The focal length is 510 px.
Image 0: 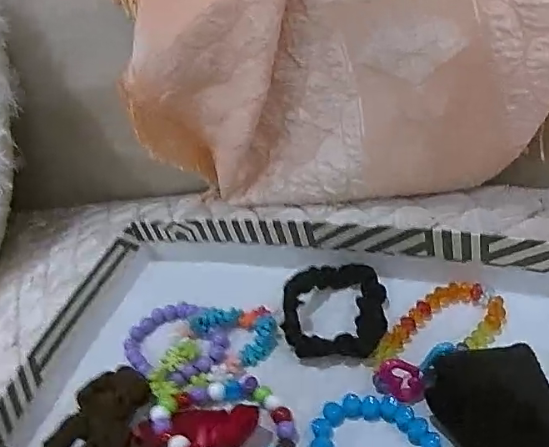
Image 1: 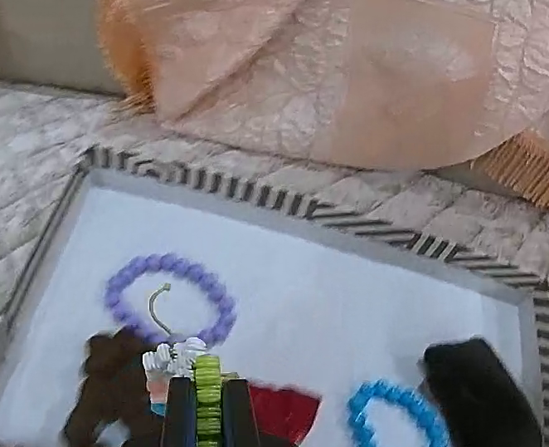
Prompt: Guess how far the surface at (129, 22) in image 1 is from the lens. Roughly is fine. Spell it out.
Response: Thirty-one centimetres

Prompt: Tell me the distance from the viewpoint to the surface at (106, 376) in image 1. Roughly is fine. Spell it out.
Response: Twenty-four centimetres

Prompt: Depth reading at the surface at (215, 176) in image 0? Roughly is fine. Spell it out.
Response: Forty-five centimetres

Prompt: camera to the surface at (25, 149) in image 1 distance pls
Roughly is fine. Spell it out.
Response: Thirty-five centimetres

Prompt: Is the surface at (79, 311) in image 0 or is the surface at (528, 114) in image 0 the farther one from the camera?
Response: The surface at (79, 311) in image 0

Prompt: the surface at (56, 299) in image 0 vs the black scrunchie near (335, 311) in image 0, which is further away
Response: The surface at (56, 299) in image 0

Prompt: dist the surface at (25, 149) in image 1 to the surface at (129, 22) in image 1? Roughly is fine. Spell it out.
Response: Twelve centimetres

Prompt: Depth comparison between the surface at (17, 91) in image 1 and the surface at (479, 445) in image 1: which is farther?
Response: The surface at (17, 91) in image 1

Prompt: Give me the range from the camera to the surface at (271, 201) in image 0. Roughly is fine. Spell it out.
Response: Forty centimetres

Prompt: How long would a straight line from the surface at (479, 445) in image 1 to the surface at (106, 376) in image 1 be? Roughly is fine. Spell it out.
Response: Twenty-one centimetres

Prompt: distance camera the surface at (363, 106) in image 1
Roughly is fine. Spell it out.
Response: Thirty-six centimetres

